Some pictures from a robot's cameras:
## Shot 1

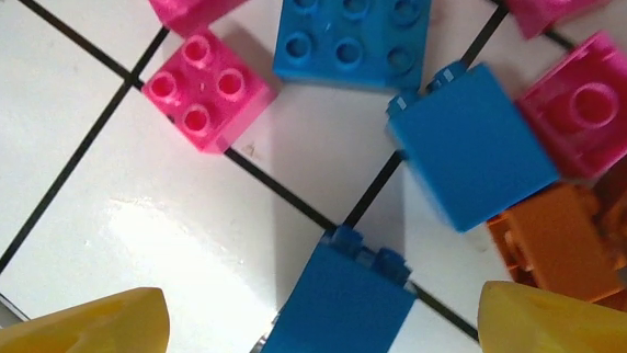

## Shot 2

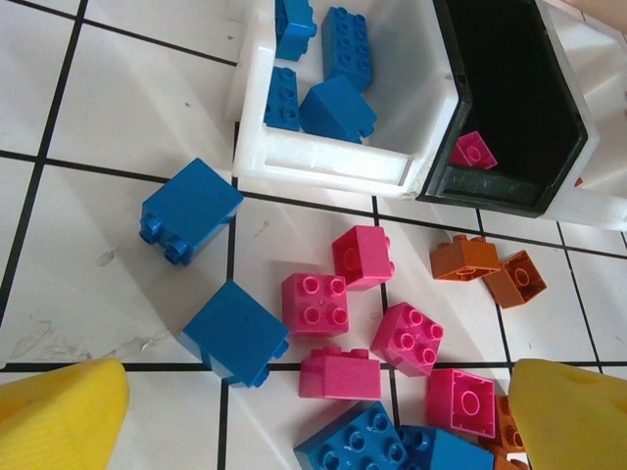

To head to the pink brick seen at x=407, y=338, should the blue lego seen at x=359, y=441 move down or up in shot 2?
Up.
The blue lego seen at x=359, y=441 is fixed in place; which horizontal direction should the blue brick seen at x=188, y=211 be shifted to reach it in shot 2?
Right.
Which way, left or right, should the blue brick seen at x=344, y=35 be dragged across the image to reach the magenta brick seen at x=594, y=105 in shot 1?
Right.
